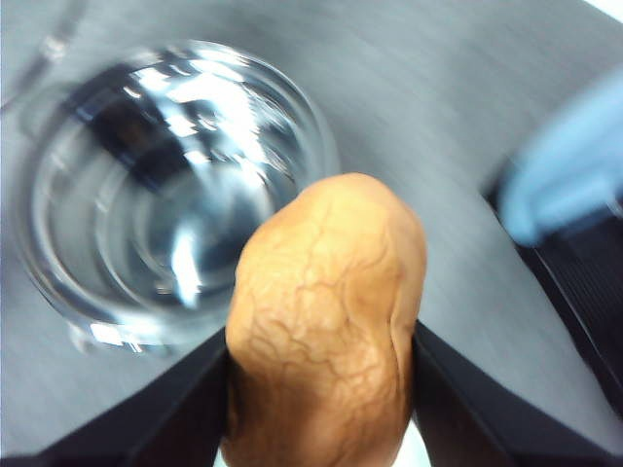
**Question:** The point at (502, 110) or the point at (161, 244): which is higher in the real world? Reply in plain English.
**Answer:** It's the point at (161, 244).

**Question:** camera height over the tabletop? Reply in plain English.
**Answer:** The camera is at 0.434 m.

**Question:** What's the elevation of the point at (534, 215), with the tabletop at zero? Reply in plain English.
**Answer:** It's 0.043 m up.

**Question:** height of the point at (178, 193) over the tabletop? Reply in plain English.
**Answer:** It's 0.019 m up.

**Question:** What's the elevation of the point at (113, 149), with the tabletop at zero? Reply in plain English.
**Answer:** Its height is 0.076 m.

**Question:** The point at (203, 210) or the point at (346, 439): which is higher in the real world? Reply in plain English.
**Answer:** It's the point at (346, 439).

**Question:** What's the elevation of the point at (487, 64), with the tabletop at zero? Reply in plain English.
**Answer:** It's 0.000 m up.

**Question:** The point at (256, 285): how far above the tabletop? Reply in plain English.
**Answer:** Its height is 0.335 m.

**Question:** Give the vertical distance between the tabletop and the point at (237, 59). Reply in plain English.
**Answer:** Its height is 0.145 m.

